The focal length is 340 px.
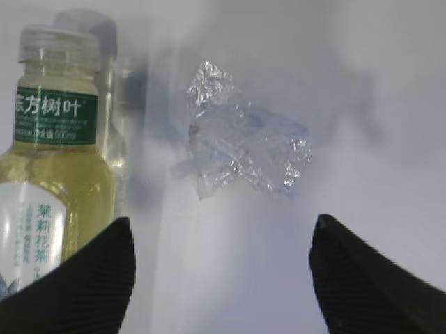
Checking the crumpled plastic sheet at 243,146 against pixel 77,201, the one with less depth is pixel 77,201.
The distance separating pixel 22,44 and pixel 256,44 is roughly 13.1 cm.
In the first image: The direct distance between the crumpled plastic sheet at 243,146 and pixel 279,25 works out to 8.0 cm.
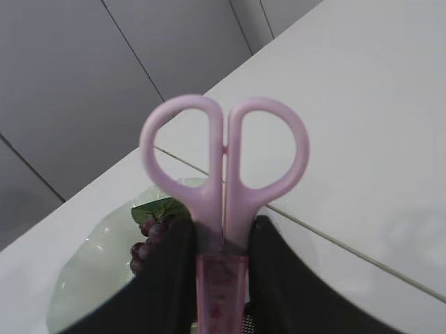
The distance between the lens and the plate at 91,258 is 40.7 cm.
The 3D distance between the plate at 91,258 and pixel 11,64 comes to 72.3 cm.
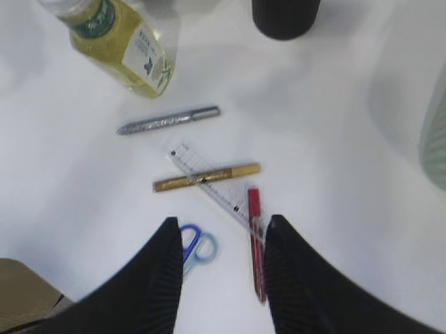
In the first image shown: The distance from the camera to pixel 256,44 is 21.8 cm.
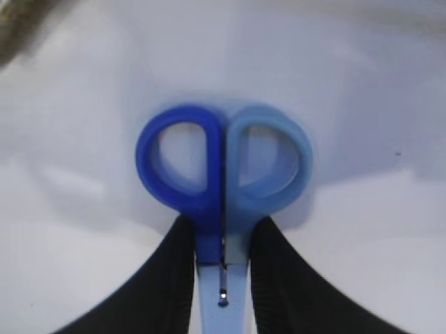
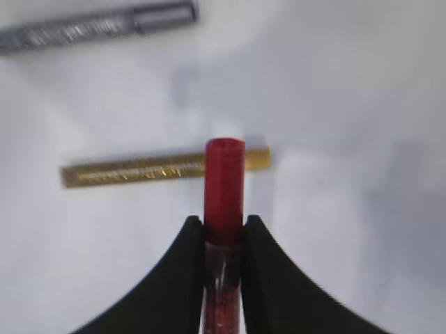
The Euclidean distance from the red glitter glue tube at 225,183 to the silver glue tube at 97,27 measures 13.1 cm.
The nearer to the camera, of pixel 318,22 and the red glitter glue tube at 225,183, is the red glitter glue tube at 225,183.
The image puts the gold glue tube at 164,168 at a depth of 19.5 cm.
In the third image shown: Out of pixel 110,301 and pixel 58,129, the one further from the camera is pixel 58,129.
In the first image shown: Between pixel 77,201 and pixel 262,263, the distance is 12.7 cm.
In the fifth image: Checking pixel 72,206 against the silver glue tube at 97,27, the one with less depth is the silver glue tube at 97,27.
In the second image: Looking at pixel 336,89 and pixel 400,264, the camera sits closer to pixel 400,264.
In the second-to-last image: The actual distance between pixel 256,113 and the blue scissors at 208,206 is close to 3.3 cm.
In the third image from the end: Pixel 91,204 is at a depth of 43.3 cm.
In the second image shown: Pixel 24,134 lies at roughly 94.4 cm from the camera.
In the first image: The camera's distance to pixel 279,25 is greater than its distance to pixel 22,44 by 4.3 cm.
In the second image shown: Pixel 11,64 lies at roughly 89.7 cm from the camera.
